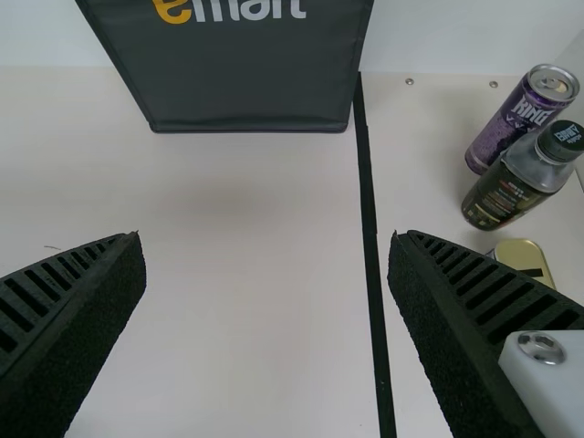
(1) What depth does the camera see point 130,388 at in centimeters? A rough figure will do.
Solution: About 39 centimeters
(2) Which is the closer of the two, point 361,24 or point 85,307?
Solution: Point 85,307
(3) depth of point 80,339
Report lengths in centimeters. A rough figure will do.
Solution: About 8 centimeters
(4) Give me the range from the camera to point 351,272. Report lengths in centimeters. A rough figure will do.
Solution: About 45 centimeters
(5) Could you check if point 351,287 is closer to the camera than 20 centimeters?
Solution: No
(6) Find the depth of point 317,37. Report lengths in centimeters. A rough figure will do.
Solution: About 40 centimeters
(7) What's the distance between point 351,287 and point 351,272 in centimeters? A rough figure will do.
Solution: About 2 centimeters
